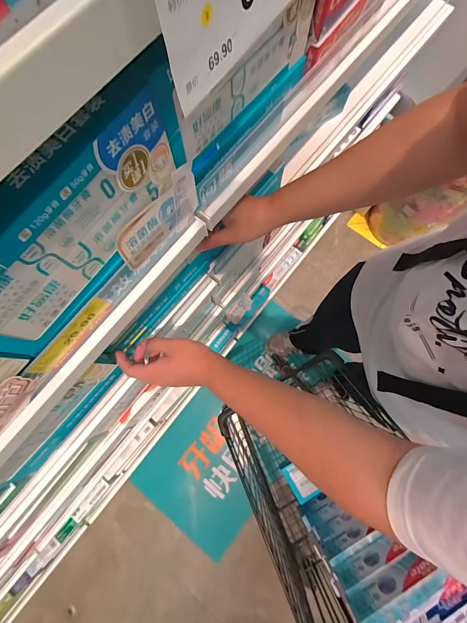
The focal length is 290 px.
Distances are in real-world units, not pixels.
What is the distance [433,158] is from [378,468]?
1.117 ft

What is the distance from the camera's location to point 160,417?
1.061m

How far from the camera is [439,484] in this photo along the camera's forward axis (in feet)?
0.804

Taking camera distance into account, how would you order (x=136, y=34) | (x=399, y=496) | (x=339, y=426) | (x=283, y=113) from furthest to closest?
(x=283, y=113)
(x=339, y=426)
(x=399, y=496)
(x=136, y=34)

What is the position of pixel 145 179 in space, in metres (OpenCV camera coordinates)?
(-0.076, -0.114, 0.252)

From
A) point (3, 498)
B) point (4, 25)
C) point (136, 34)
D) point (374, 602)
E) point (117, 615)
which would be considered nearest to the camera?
point (4, 25)

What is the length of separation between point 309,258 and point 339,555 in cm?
116.6

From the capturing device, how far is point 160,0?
5.00 inches

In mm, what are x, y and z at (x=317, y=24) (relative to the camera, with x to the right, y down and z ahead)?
(92, -313, 318)

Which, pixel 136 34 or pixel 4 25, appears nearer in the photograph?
pixel 4 25

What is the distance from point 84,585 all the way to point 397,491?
1.562 metres

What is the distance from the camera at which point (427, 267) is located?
380 mm

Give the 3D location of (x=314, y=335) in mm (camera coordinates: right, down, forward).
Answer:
(342, 100, 1223)

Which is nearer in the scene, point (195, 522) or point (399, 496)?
point (399, 496)

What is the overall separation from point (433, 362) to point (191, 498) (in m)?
1.347

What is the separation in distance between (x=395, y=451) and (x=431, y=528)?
6.5 cm

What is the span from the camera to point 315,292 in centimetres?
141.0

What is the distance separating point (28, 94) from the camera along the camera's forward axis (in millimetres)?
120

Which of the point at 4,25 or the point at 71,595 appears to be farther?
the point at 71,595

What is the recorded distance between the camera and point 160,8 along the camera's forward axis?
5.10 inches

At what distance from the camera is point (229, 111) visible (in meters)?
0.300

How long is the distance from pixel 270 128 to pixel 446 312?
0.306m

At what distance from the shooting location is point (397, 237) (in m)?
1.405
